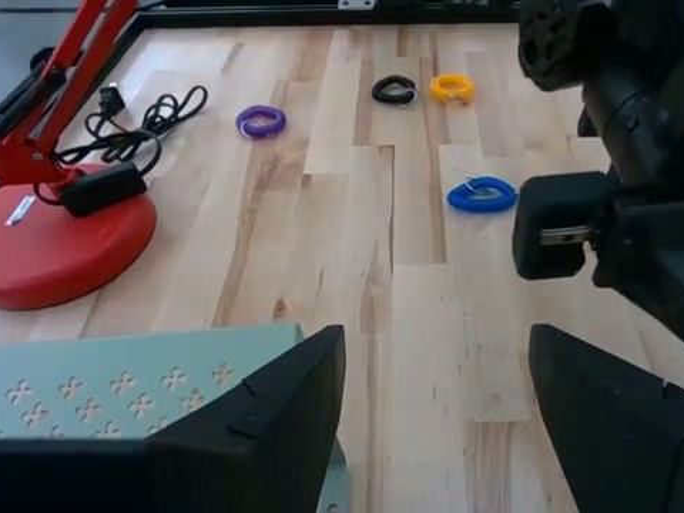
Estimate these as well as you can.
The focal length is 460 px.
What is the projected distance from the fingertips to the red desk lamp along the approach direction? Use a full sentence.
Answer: Depth-wise, along the approach, the red desk lamp lies in front of the fingers by 24 centimeters.
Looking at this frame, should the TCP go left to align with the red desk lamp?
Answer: Yes
